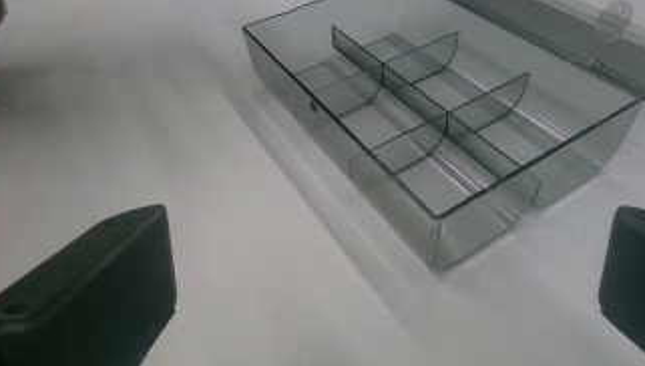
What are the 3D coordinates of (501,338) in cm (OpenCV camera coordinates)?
(7.1, 6.2, 17.0)

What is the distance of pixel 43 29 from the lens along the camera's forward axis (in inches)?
15.64

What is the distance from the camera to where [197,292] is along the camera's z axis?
199mm

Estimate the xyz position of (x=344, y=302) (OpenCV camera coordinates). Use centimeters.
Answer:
(1.0, 5.2, 18.8)

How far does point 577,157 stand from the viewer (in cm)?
19.3

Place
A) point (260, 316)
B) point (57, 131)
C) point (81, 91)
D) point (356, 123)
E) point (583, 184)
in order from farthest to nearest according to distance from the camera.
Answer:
point (81, 91)
point (57, 131)
point (356, 123)
point (583, 184)
point (260, 316)

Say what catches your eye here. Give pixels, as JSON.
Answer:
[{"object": "box", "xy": [435, 101]}]

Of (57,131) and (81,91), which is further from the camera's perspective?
(81,91)

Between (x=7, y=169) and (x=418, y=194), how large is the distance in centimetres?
24.6

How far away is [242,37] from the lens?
35.4 centimetres

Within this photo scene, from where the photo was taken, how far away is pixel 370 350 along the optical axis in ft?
0.566

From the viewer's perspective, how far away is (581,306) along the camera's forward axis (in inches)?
6.88

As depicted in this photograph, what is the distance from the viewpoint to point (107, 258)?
7.0 cm

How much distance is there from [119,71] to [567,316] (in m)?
0.332

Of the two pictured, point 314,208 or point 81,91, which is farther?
point 81,91

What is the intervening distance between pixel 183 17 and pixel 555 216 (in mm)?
336

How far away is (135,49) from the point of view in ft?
1.171

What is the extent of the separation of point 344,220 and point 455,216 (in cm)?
6.9
